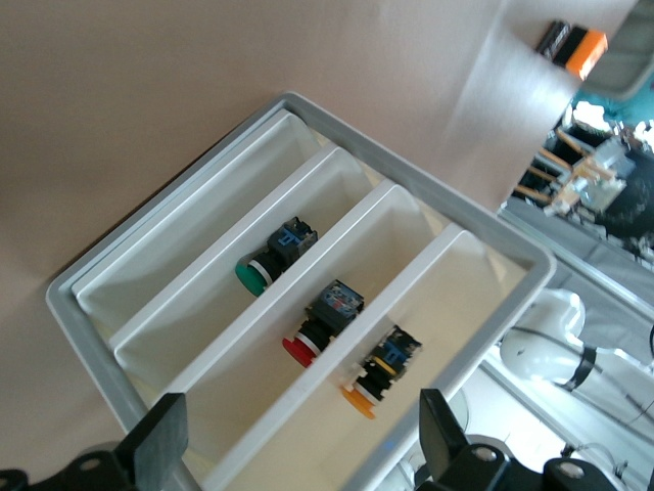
Query: the depth at the spot at pixel (x=406, y=20)? Answer in a sentence.
Result: In this image, the depth of the spot at pixel (x=406, y=20) is roughly 45.4 centimeters.
Query: What is the distance between the camera and the spot at pixel (x=367, y=121)? Answer in a sentence.
Result: The distance from the camera to the spot at pixel (x=367, y=121) is 52.6 centimeters.
Query: I'm checking: the spot at pixel (x=526, y=28) further than 100 centimeters from the camera? Yes or no?
Result: no
Query: Estimate depth: the spot at pixel (x=453, y=130). Answer in a sentence.
Result: In camera coordinates, the spot at pixel (x=453, y=130) has a depth of 74.1 centimeters.
Query: Please compute the straight-line distance between the spot at pixel (x=453, y=130) and the spot at pixel (x=556, y=74). Answer in a sentence.
Result: The spot at pixel (x=453, y=130) and the spot at pixel (x=556, y=74) sit about 46.0 centimeters from each other.
